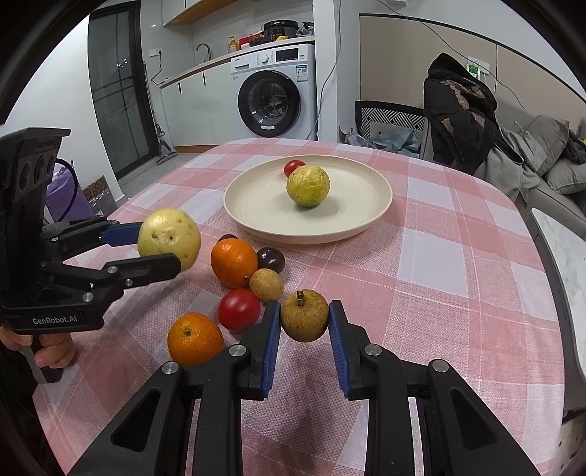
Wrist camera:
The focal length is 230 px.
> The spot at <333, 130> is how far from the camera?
roughly 1.41 m
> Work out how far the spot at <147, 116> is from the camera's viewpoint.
roughly 1.78 m
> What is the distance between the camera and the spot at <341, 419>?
roughly 0.10 m
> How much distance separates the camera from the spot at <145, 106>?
roughly 1.70 m
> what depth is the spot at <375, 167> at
roughly 0.35 m
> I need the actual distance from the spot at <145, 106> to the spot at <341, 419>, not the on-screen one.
roughly 3.02 m
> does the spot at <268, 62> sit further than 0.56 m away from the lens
yes
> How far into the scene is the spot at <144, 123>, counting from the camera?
roughly 1.79 m
